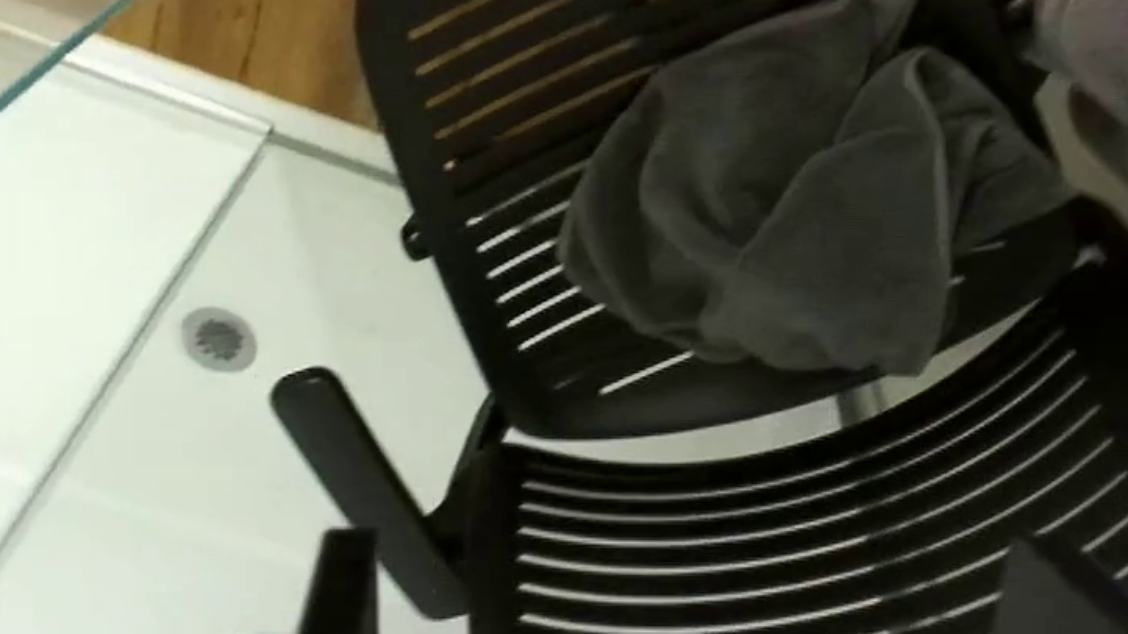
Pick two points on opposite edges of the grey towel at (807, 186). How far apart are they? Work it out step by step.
True size ≈ 27.8 cm
Edge pixels: (666, 67), (945, 303)
Size in pixels = √((945 − 666)² + (303 − 67)²) = 365 px
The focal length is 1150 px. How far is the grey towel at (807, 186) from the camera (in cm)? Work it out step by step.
Depth = focal length × true size ÷ size in pixels = 1150 × 27.8 ÷ 365 = 87.6 cm
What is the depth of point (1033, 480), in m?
0.771
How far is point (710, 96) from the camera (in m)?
0.858
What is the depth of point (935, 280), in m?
0.772
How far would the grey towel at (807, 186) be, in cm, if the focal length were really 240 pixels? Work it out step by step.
Depth = focal length × true size ÷ size in pixels = 240 × 27.8 ÷ 365 = 18.3 cm
